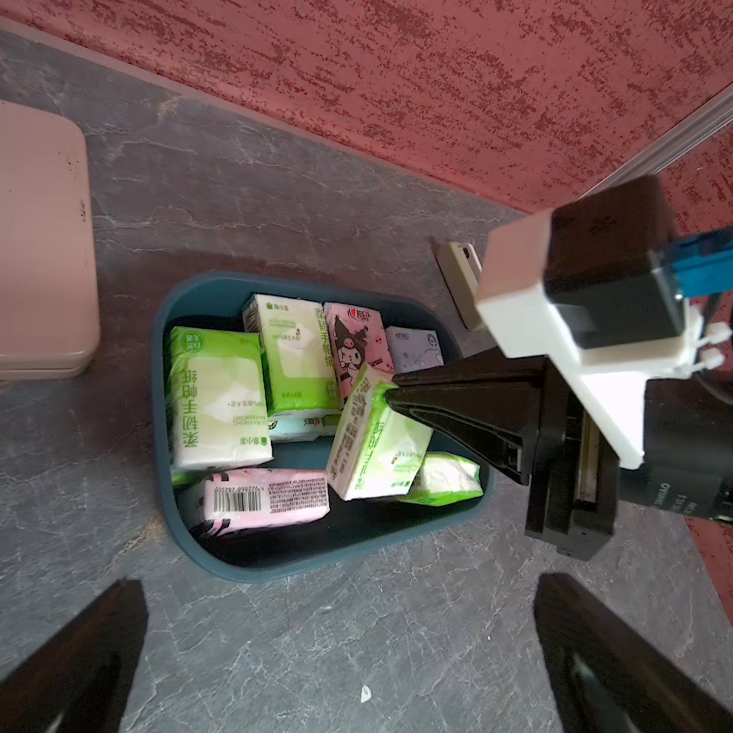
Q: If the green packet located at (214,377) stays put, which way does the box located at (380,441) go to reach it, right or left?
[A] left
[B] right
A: A
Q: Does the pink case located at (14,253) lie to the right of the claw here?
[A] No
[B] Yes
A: A
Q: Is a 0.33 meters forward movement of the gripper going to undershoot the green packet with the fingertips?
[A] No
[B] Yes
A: A
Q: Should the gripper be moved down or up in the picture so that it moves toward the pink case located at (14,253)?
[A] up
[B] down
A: A
